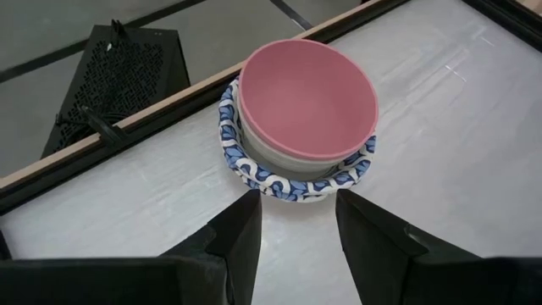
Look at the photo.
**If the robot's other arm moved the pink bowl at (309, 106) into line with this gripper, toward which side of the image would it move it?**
Left

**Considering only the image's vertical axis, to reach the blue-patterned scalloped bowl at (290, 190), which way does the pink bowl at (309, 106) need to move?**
Down

